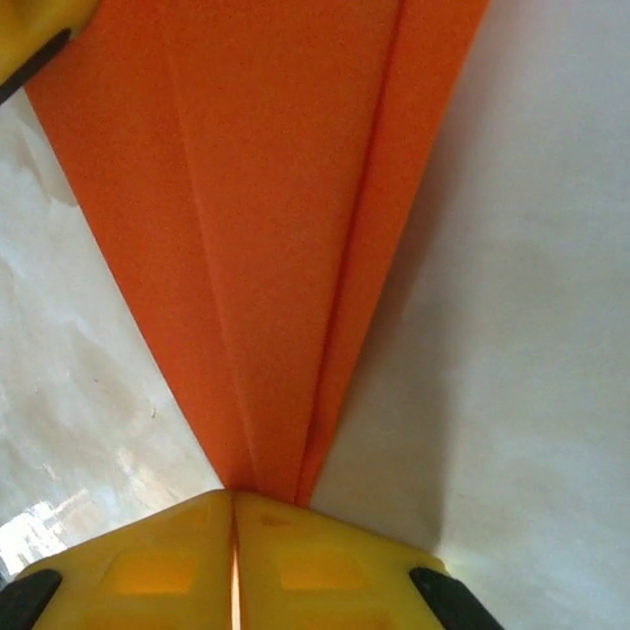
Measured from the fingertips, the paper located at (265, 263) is 50 millimeters away.
